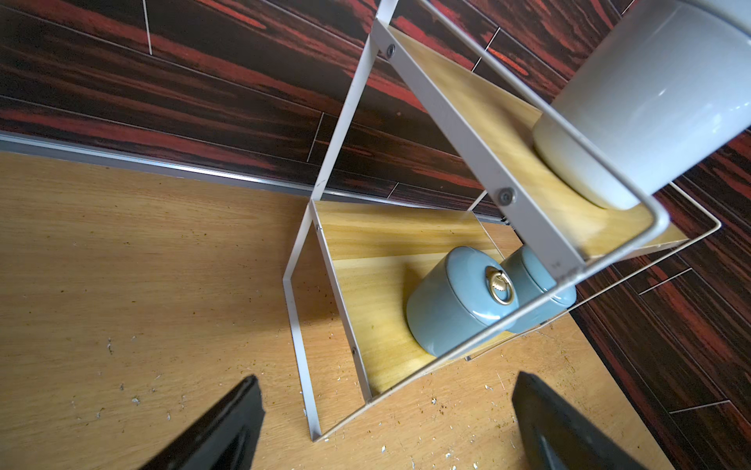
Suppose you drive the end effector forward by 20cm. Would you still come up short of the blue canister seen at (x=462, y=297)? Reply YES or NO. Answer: NO
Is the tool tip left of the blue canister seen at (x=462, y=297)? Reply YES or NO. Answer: YES
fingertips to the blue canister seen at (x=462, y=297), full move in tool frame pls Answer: 5.9cm right, 4.1cm down and 9.8cm forward
